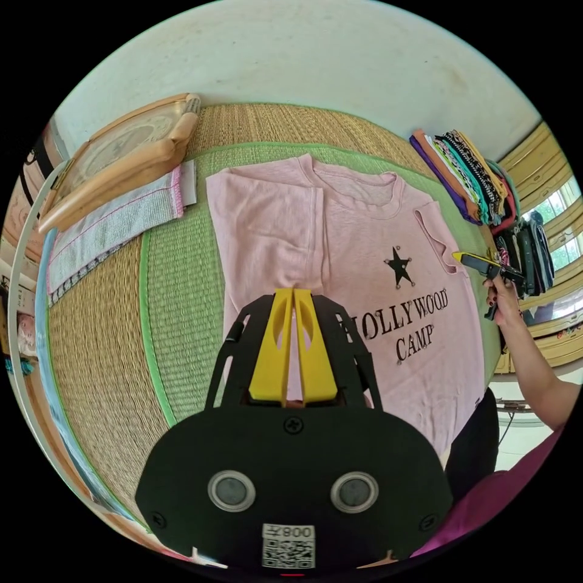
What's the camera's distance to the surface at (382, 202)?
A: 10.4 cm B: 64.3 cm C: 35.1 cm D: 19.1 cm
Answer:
C
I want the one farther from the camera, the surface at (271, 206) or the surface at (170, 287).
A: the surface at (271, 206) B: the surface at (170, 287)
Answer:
A
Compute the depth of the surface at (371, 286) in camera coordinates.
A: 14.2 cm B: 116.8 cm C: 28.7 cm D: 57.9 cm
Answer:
C
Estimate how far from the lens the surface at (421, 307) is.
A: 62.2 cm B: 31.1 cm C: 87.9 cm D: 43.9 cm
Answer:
B
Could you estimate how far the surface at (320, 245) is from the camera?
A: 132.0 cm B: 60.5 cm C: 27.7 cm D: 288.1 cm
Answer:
C
